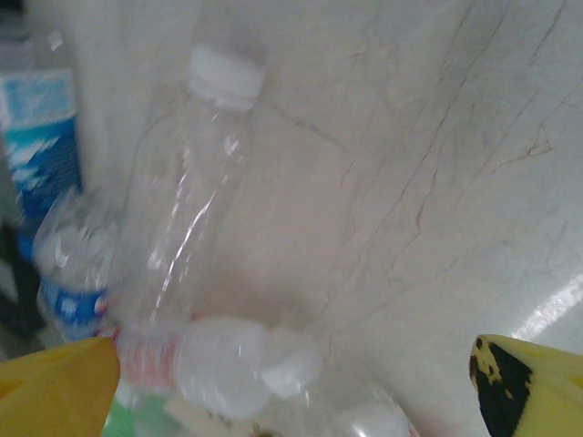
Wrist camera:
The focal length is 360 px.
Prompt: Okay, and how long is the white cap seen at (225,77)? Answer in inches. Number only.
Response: 1.2

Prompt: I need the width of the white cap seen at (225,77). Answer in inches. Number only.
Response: 0.8

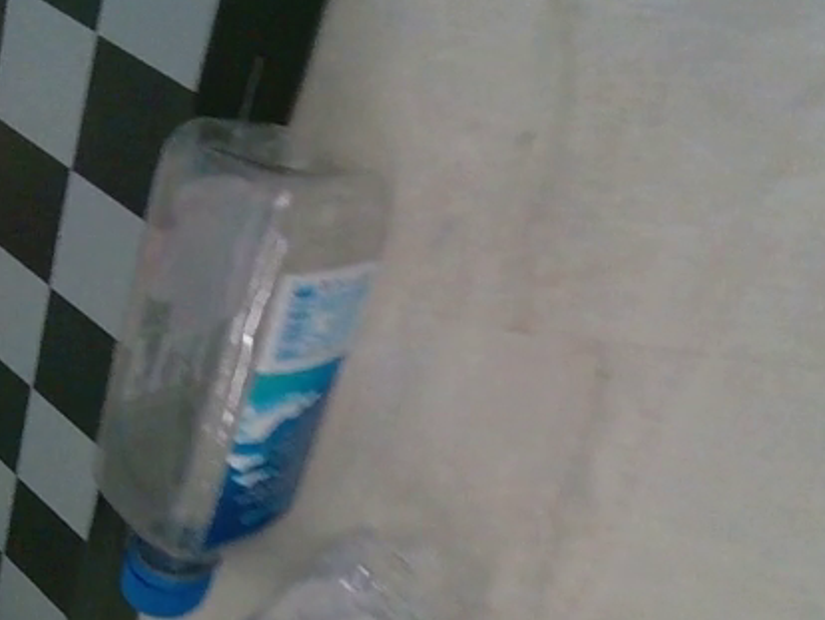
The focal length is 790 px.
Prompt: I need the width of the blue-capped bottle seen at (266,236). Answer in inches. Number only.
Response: 2.4

